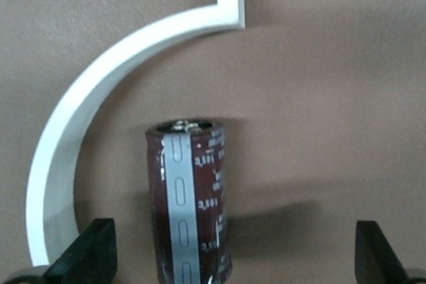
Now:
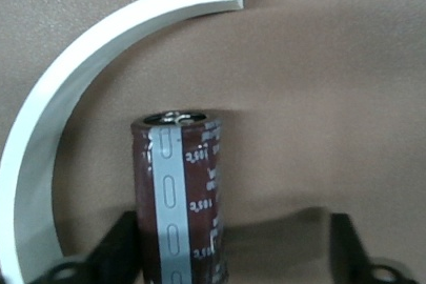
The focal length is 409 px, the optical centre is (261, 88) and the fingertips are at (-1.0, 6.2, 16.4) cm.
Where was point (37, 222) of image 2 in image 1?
[62, 219]
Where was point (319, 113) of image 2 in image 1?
[314, 120]
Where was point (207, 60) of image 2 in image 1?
[213, 73]
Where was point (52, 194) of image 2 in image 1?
[74, 194]
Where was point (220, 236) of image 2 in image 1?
[225, 230]
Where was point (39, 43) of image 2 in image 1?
[63, 59]
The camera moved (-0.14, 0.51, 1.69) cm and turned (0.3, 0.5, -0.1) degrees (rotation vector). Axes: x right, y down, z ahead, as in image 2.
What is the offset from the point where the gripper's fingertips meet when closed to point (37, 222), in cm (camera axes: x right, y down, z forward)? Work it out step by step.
Same point in image 1: (62, 219)
Lens distortion: small
Without the rotation = (62, 219) rotated by (-0.3, -0.5, 0.1) degrees = (57, 222)
Shift in x = 57 - 37 = 20 px
Pixels from centre = 57 - 261 = -204 px
Depth = (focal length × move right - pixels from centre × move ahead) / shift = (409 × (-0.14) - (-204) × 1.69) / 20 = (-57.26 - (-344.76)) / 20 = 287.5 / 20 = 14.4 cm
Right of the camera = (x - centre x) × depth / focal length = (37 - 261) × 14.4 / 409 = -7.9 cm
Down from the camera = (y - centre y) × depth / focal length = (222 - 88) × 14.4 / 409 = 4.7 cm
From the fingertips = (right, down, depth) - fingertips = (-7.9, 4.7, 14.4) - (-1.0, 6.2, 16.4) = (-6.9, -1.5, -2.0) cm
Would the fingertips close on that exact spot? no
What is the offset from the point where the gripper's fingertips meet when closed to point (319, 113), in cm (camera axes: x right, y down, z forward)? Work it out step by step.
Same point in image 1: (314, 120)
Lens distortion: small
Without the rotation = (314, 120) rotated by (-0.3, -0.5, 0.1) degrees = (310, 122)
Shift in x = 310 - 319 = -9 px, too small to triangulate
Estimated depth ≈ 15.3 cm
Right of the camera = (x - centre x) × depth / focal length = (319 - 261) × 15.3 / 409 = 2.2 cm
Down from the camera = (y - centre y) × depth / focal length = (113 - 88) × 15.3 / 409 = 0.9 cm
From the fingertips = (right, down, depth) - fingertips = (2.2, 0.9, 15.3) - (-1.0, 6.2, 16.4) = (3.2, -5.3, -1.1) cm
Would the fingertips close on that exact spot? no
